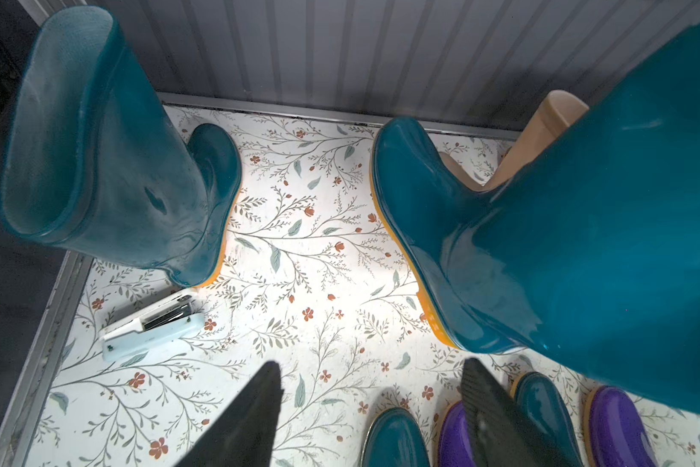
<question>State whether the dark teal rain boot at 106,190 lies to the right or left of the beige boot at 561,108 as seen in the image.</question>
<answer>Left</answer>
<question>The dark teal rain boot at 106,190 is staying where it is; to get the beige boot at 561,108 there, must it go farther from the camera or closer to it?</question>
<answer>Closer</answer>
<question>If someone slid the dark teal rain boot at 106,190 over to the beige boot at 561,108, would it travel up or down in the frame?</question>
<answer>Up</answer>
